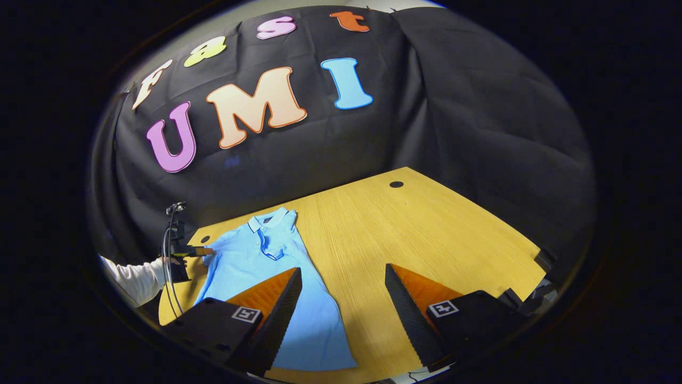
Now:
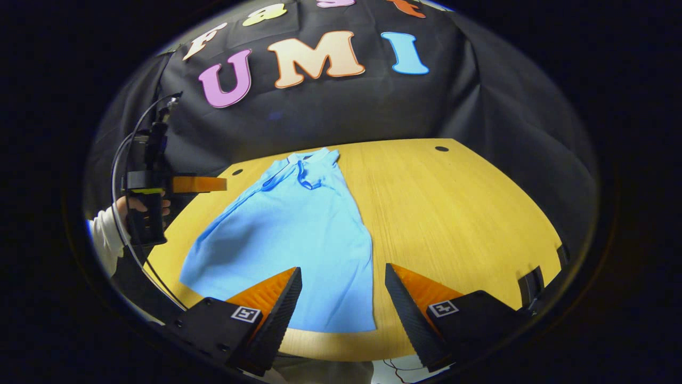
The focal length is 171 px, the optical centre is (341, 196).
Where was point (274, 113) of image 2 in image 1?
[226, 175]
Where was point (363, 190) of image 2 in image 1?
[323, 254]
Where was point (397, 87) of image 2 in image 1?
[343, 126]
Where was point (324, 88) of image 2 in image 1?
[269, 141]
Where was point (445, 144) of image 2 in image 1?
[400, 176]
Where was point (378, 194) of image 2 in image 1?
[338, 257]
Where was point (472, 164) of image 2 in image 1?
[430, 195]
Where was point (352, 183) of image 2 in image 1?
[312, 247]
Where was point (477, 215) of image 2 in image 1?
[439, 258]
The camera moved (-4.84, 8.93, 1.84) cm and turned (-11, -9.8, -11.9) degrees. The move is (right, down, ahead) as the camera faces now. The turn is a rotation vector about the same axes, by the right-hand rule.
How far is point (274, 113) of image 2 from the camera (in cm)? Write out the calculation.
Same point in image 1: (226, 175)
Lens distortion: too large to triangulate
Depth ≈ 58.8 cm
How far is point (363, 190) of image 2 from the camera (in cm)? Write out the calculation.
Same point in image 1: (323, 254)
Lens distortion: too large to triangulate
Depth ≈ 38.2 cm
